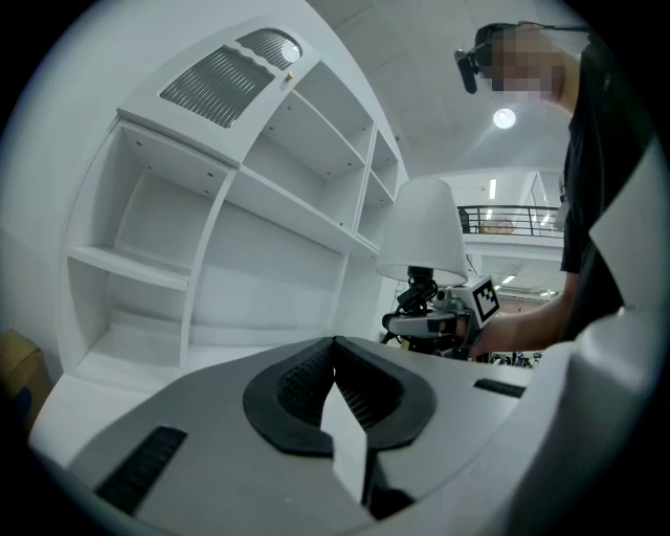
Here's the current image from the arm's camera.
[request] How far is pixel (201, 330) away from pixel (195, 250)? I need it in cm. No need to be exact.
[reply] About 26 cm.
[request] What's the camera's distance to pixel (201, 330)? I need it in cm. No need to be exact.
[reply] About 40 cm.
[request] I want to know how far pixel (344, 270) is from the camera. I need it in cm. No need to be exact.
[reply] About 90 cm.
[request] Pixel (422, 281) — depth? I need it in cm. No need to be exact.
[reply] About 24 cm.
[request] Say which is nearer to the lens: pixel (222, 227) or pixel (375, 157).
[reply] Pixel (222, 227).
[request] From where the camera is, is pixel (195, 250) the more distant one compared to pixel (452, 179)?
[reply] No.
